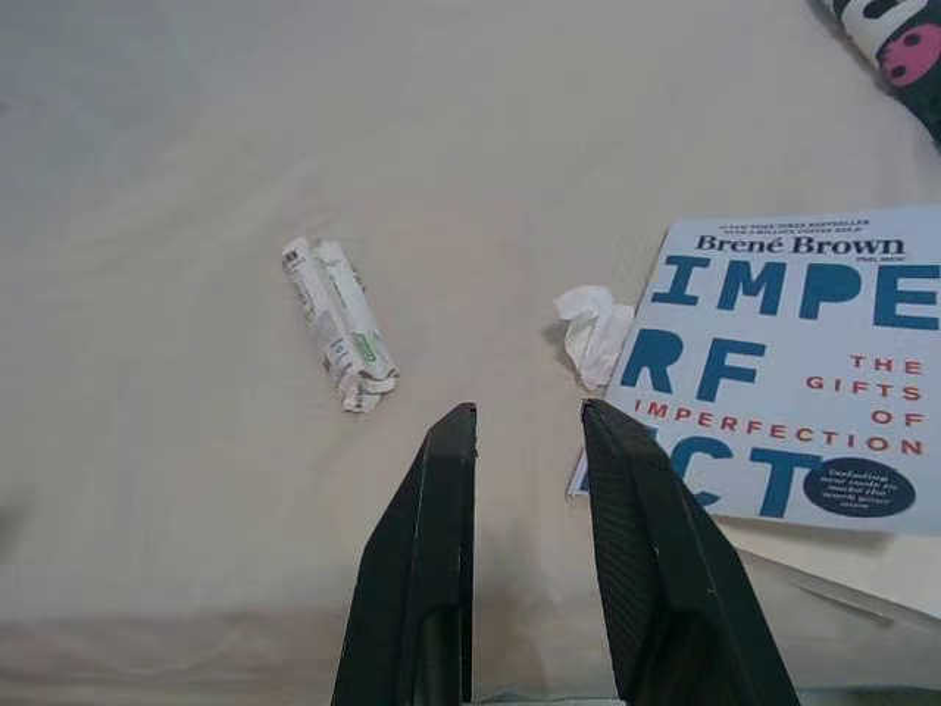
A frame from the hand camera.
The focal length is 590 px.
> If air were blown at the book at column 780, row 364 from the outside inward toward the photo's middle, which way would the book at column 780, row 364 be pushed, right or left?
left
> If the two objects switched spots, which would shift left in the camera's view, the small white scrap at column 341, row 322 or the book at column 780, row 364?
the book
